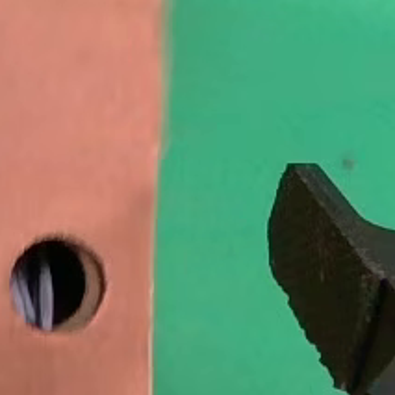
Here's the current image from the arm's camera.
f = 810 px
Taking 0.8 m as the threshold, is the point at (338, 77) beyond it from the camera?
no
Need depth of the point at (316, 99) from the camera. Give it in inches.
18 in
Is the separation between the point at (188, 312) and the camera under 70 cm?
yes
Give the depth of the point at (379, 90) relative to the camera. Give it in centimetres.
48 cm
